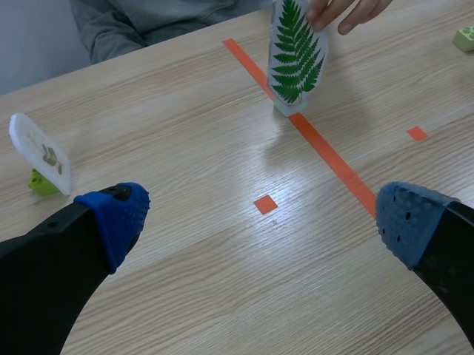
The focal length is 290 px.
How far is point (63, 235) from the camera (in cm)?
7.3
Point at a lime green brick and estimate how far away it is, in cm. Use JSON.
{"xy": [38, 184], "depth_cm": 33.9}
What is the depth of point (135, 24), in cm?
61.7
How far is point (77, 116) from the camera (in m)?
0.422
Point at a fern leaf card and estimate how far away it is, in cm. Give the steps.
Location: (298, 48)
Edges: (269, 56), (325, 60)
Apparent size = sqrt((325 - 269)^2 + (60 - 56)^2) = 56 px
Actual size: about 6.6 cm
Depth = focal length * actual size / apparent size = 290 * 6.6 / 56 = 34.2 cm
